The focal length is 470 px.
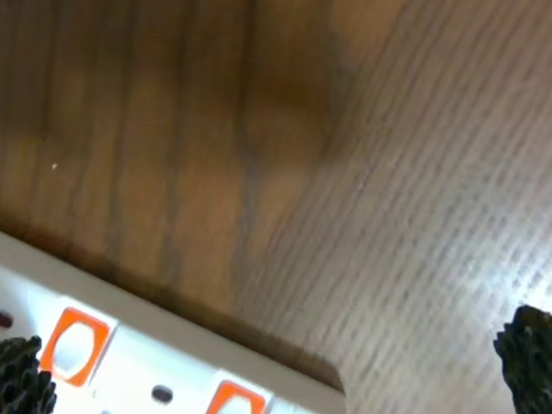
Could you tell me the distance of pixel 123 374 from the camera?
14.4 cm

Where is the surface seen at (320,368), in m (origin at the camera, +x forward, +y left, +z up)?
(0.166, -0.015, -0.056)

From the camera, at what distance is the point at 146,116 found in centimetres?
14.4

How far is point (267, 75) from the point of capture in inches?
5.47

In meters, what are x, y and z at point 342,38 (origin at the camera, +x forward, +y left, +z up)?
(0.135, -0.019, 0.049)

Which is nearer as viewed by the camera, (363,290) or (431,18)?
(431,18)

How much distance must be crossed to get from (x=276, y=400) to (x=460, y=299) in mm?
68

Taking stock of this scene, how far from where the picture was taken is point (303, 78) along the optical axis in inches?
5.46

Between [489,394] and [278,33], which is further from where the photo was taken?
[489,394]

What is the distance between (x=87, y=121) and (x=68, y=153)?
13 mm

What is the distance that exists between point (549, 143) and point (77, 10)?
0.146 m

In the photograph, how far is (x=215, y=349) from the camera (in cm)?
15.5

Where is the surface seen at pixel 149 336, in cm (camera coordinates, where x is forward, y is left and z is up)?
(14.6, 4.0, -4.1)

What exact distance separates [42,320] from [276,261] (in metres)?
0.075

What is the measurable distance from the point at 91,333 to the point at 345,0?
0.125 metres

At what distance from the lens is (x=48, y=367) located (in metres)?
0.142

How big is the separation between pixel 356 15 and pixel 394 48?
0.014 m

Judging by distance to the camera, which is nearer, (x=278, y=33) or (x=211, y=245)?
(x=278, y=33)

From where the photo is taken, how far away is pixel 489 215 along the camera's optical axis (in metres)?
0.148

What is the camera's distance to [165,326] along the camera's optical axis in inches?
6.01

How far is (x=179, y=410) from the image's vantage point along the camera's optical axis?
0.477ft
